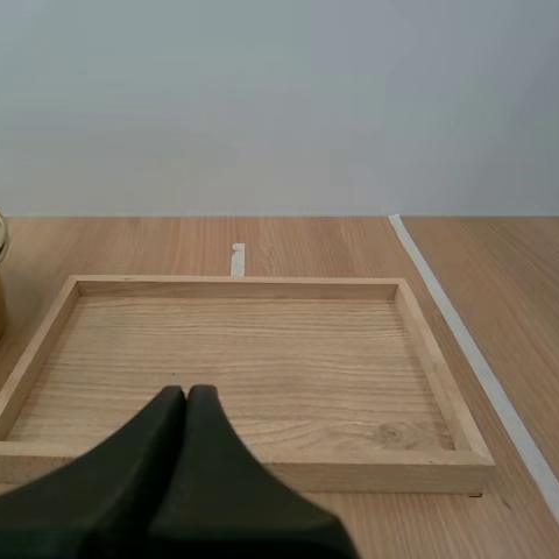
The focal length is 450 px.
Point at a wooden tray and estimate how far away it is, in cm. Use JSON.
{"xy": [327, 369], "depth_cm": 28.6}
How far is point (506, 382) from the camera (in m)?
0.285
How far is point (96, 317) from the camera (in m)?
0.331
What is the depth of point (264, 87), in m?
0.405
